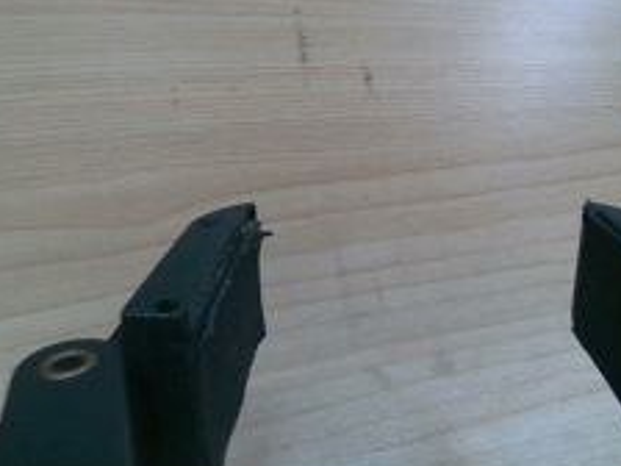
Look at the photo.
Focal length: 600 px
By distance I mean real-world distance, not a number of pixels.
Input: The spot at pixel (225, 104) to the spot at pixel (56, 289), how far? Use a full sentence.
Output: A string stretched from the spot at pixel (225, 104) to the spot at pixel (56, 289) would measure 7.6 cm.
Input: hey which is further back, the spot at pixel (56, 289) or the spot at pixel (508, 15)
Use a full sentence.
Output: In terms of distance to the camera, between the spot at pixel (56, 289) and the spot at pixel (508, 15) the larger belongs to the spot at pixel (508, 15).
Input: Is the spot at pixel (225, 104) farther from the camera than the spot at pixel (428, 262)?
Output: Yes
